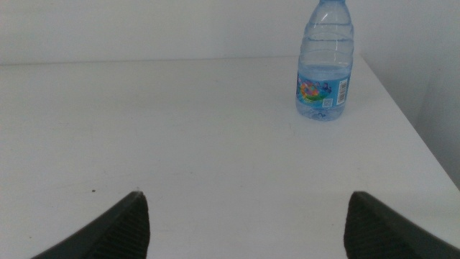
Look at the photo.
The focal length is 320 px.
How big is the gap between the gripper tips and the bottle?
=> 314mm
